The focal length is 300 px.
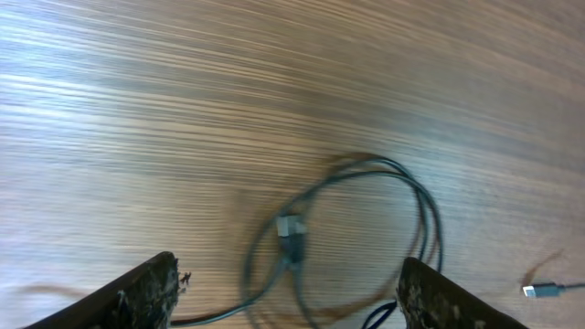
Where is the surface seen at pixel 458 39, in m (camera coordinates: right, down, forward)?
(0.105, -0.080, 0.187)

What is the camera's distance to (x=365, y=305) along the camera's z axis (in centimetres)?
20.8

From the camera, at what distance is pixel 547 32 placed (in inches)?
8.04

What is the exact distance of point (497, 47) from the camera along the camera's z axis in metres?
0.20

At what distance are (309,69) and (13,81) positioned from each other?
0.14 m

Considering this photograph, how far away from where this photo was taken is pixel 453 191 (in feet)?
0.69

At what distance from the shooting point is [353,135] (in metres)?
0.18

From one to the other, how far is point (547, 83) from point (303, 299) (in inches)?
9.13

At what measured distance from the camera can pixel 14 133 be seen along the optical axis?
136mm

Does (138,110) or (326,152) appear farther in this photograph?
(326,152)

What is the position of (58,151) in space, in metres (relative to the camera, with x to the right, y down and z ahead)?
(-0.113, -0.007, 0.142)

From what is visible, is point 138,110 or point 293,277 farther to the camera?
point 293,277

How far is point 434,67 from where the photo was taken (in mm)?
186

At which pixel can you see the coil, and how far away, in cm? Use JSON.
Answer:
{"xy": [292, 227], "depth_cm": 18.2}

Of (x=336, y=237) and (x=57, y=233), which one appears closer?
(x=57, y=233)

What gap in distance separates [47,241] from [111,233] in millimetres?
29

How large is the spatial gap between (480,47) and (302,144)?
13.5 cm

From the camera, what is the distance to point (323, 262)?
19.2 centimetres
